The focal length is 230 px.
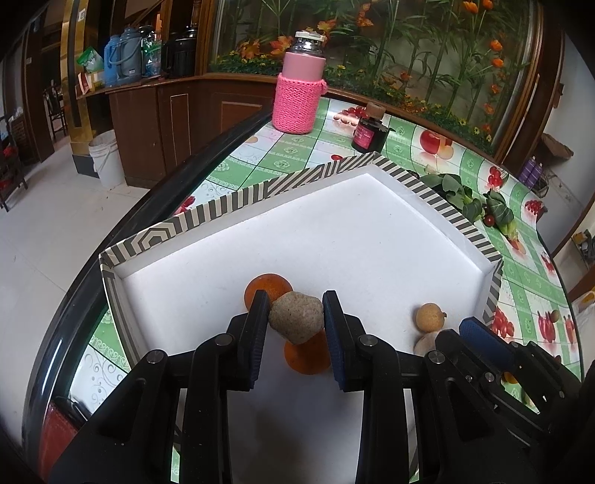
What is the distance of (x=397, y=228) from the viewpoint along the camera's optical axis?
23.9 cm

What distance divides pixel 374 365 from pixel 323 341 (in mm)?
59

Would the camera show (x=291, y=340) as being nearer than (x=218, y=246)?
Yes

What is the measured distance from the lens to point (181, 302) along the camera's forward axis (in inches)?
5.61

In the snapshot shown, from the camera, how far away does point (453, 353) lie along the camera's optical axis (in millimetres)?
102

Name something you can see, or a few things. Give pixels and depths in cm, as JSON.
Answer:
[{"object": "rough beige fruit", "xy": [296, 322], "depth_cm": 10.8}]

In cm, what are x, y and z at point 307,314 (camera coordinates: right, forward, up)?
(0.6, 11.0, -3.5)

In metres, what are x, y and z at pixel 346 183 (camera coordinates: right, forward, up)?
(0.064, 0.272, 0.074)

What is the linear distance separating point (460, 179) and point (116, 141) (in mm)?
1782

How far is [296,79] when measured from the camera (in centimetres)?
29.9

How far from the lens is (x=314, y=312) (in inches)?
4.36

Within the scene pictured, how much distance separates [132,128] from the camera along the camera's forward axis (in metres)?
0.969

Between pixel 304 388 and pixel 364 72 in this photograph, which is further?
pixel 364 72

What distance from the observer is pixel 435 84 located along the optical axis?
32.91 inches

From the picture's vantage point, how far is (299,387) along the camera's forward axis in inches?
4.76

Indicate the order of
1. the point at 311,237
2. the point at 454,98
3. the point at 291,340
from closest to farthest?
1. the point at 291,340
2. the point at 311,237
3. the point at 454,98

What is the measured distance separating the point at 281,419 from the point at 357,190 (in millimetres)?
249

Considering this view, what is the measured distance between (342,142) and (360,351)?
1.286 feet
